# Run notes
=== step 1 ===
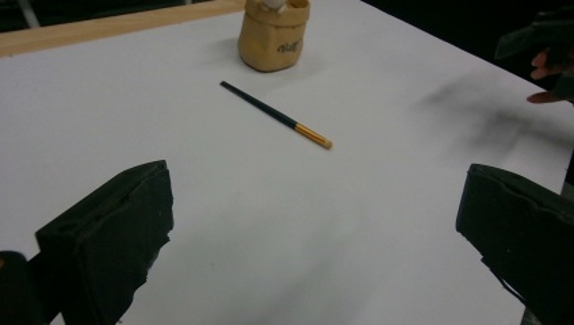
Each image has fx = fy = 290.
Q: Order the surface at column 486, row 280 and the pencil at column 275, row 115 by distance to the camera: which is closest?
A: the surface at column 486, row 280
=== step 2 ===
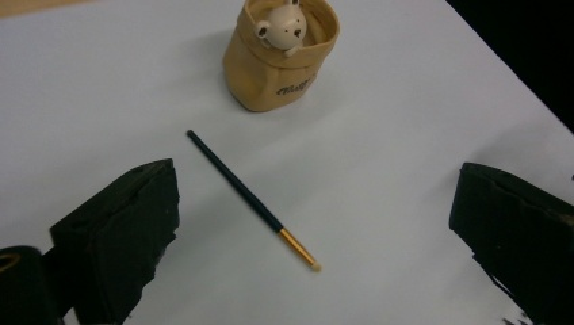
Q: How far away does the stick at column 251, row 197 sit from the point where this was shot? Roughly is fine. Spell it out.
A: twenty-three centimetres
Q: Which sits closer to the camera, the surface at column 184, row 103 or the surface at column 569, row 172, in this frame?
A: the surface at column 184, row 103
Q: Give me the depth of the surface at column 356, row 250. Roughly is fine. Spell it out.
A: twenty-four centimetres
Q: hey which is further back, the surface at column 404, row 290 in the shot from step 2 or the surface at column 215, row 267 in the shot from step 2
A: the surface at column 404, row 290 in the shot from step 2
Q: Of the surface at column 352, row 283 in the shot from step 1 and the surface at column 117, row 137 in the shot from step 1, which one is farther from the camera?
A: the surface at column 117, row 137 in the shot from step 1
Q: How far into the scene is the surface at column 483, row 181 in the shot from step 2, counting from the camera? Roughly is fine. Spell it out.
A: eight centimetres
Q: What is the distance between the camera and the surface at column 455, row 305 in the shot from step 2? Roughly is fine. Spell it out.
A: twenty-five centimetres
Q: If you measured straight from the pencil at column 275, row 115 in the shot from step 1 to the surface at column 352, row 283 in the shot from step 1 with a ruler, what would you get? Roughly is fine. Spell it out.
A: eighteen centimetres
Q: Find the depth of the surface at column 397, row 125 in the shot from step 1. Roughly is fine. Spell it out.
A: thirty-five centimetres
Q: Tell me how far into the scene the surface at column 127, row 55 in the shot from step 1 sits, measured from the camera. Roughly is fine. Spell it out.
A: thirty-five centimetres
